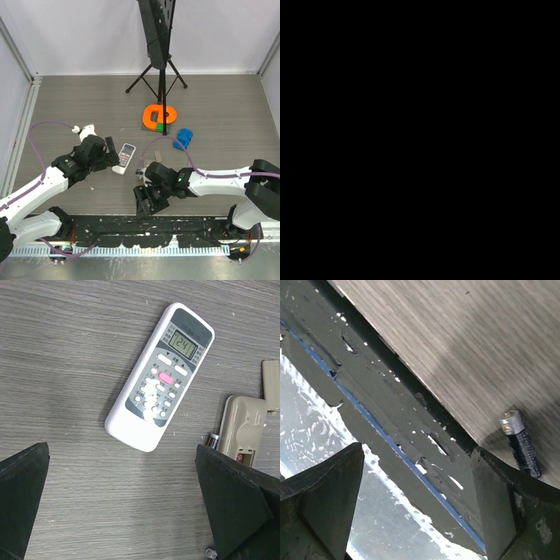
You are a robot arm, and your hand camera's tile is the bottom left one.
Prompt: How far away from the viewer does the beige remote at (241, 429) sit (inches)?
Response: 10.4 inches

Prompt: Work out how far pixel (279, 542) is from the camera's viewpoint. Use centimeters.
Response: 7.1 centimeters

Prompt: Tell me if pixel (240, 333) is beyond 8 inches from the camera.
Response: yep

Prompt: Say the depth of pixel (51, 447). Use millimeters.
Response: 219 millimeters

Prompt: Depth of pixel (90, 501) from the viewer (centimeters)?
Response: 24.1 centimeters

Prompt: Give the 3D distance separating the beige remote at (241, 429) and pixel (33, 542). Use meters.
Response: 0.232 meters

